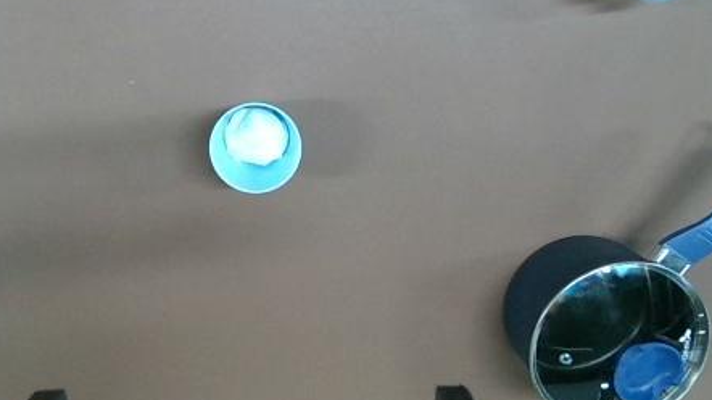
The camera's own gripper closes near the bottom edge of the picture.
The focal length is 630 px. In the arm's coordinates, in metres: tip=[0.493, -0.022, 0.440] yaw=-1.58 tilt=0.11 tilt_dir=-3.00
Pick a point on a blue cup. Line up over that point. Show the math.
Blue cup: at (253, 141)
Going straight down, the gripper lands at: (271, 127)
Offset right in the image ~ -0.017 m
Offset up in the image ~ -0.013 m
Image right, in the arm's axes = (cos(yaw), sin(yaw)) = (cos(-1.58), sin(-1.58)) = (-0.009, -1.000)
Image up, in the arm's axes = (-sin(yaw), cos(yaw)) = (1.000, -0.009)
Move = offset right * image right + offset up * image up = -0.017 * (-0.009, -1.000) + (-0.013) * (1.000, -0.009) = (-0.013, 0.017) m
Target = tip + move = (0.493, -0.022) + (-0.013, 0.017) = (0.480, -0.005) m
Length of the move = sqrt((-0.013)**2 + 0.017**2) = 0.021 m
Already lined up (within 0.02 m)? 0.021 >= 0.02, so no
